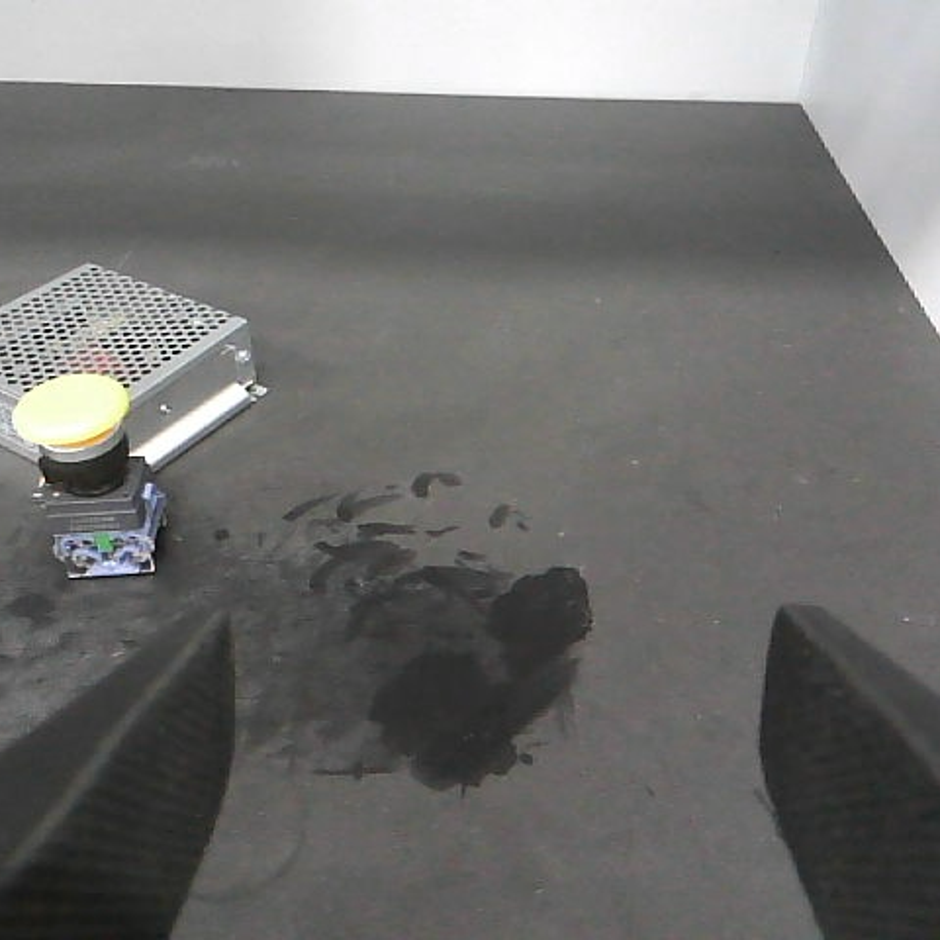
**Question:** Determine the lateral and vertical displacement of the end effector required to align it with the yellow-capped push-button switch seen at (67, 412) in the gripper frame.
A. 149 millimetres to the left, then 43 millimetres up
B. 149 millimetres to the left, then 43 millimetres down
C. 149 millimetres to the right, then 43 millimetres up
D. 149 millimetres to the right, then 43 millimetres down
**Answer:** B

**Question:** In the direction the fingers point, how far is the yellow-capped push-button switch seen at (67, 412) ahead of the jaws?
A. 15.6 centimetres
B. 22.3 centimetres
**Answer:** B

